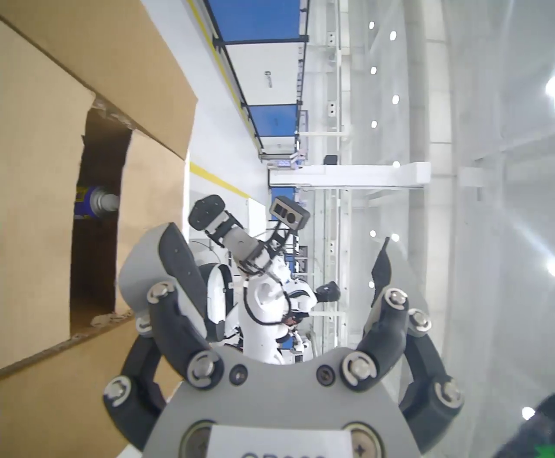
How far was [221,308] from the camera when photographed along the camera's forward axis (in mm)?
1908

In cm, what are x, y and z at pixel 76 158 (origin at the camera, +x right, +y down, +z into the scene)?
(-18.0, -6.1, 16.9)

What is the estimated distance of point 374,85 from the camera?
236.84 inches

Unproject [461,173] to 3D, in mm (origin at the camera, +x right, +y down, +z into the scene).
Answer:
(4087, -1265, 4543)

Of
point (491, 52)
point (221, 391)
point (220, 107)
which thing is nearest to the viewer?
point (221, 391)

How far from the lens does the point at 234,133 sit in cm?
337.5

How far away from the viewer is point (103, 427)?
0.576 feet

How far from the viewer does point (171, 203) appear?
0.322 m

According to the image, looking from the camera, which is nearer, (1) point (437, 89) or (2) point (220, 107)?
(2) point (220, 107)

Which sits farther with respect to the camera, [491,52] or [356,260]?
[356,260]

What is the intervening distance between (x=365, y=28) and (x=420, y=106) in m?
3.182

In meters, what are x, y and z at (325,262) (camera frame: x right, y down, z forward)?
(1.525, 1.181, 7.385)

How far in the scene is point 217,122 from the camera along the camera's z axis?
2626 mm

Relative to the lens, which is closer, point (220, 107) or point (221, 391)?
point (221, 391)

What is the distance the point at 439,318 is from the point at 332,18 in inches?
333.47

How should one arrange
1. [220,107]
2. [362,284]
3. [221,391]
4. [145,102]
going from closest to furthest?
[221,391]
[145,102]
[220,107]
[362,284]

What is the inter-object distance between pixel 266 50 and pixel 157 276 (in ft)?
10.706

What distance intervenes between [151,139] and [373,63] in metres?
7.948

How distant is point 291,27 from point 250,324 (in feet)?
9.720

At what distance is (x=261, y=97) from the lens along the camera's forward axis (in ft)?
11.194

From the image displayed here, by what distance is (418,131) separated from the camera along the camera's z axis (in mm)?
4940

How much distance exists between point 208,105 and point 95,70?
8.553 ft

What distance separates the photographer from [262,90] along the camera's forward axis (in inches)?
127.03
